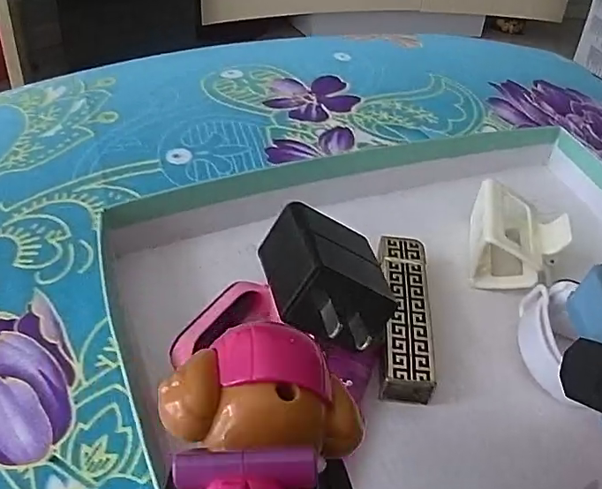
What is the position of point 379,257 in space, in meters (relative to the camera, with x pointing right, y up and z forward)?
(0.036, -0.005, 0.246)

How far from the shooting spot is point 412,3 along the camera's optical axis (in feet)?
4.75

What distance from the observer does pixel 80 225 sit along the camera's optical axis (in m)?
0.27

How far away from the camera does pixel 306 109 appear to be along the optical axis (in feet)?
1.16

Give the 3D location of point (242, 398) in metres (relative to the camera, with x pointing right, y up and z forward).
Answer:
(-0.012, -0.032, 0.109)

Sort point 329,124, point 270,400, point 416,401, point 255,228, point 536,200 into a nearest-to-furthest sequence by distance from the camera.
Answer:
point 270,400
point 416,401
point 255,228
point 536,200
point 329,124

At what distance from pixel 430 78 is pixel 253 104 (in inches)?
5.77

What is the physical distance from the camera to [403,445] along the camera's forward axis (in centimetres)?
19.0

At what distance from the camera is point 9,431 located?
182 millimetres

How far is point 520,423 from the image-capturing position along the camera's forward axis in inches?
7.87

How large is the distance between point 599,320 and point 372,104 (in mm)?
250

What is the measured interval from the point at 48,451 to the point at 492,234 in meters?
0.21

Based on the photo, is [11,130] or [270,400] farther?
[11,130]

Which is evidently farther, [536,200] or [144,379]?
[536,200]

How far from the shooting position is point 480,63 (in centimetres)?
43.7

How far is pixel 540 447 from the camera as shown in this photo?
0.629 ft

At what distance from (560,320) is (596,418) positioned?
46 mm

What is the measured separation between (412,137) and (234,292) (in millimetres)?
188

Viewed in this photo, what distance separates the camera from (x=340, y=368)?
0.20 metres

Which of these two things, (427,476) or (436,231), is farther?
(436,231)

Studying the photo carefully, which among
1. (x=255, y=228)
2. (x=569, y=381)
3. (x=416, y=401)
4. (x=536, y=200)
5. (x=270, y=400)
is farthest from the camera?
(x=536, y=200)

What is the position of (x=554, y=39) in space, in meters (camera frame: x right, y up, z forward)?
(0.978, 0.819, 1.832)

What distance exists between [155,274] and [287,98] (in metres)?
0.17
